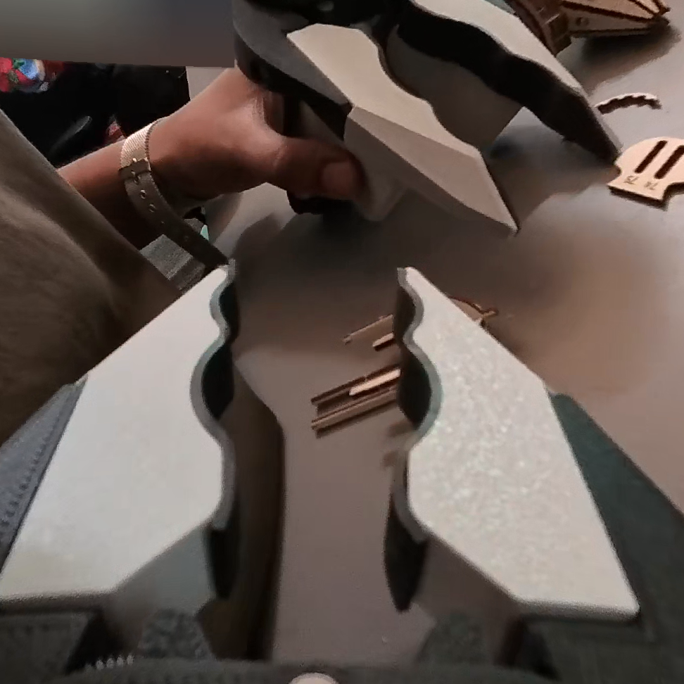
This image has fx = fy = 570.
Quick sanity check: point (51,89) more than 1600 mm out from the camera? no
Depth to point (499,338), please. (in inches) roughly 7.7 in
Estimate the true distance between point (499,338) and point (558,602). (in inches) roughly 5.4 in
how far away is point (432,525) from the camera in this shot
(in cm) roughly 7.2 cm
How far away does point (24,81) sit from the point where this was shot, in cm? roughly 96.7 cm
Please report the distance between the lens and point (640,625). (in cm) roughly 6.4 cm
